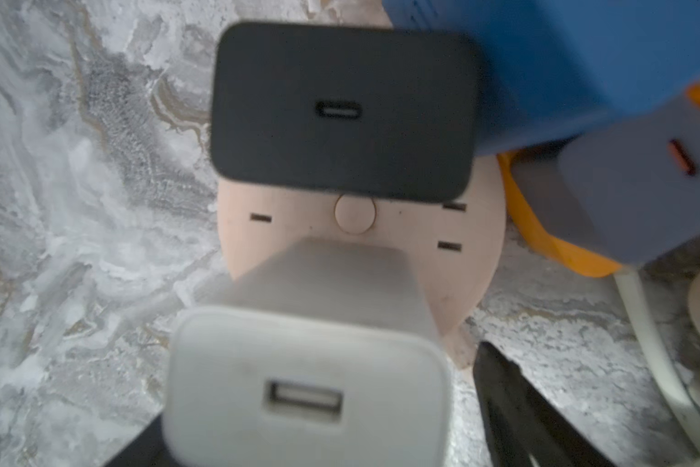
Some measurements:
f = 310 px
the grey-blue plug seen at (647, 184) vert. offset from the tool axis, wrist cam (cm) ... up: 6
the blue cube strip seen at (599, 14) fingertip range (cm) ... 10
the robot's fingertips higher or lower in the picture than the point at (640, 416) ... higher
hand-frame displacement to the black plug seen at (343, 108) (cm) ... left: 0 / up: 8 / back: 1
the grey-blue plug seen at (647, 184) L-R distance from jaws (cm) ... right: 6
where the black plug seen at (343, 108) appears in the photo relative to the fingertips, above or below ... above
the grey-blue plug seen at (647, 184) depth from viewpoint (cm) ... 6
